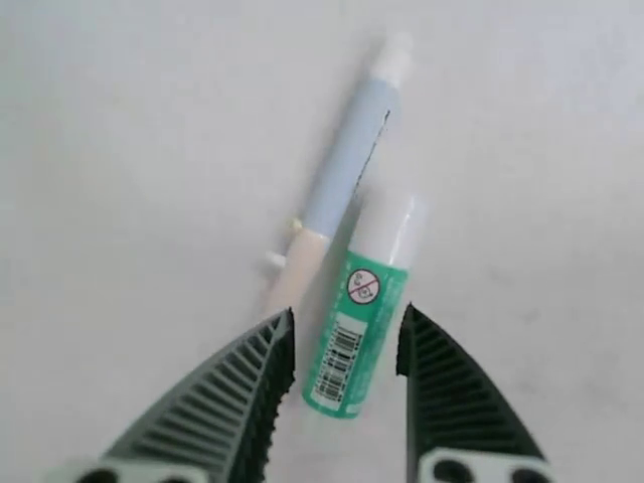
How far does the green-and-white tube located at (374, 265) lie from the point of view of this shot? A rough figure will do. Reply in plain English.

The green-and-white tube located at (374, 265) appears at a camera distance of 13 centimetres.

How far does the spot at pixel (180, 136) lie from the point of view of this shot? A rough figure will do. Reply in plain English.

The spot at pixel (180, 136) appears at a camera distance of 15 centimetres.

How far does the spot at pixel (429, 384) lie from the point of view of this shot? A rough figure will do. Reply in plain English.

The spot at pixel (429, 384) appears at a camera distance of 10 centimetres.

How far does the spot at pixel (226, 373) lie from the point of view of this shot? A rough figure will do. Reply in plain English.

The spot at pixel (226, 373) appears at a camera distance of 10 centimetres.

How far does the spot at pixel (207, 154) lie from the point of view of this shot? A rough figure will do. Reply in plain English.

The spot at pixel (207, 154) appears at a camera distance of 15 centimetres.

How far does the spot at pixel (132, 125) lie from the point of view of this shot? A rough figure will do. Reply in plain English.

The spot at pixel (132, 125) appears at a camera distance of 15 centimetres.

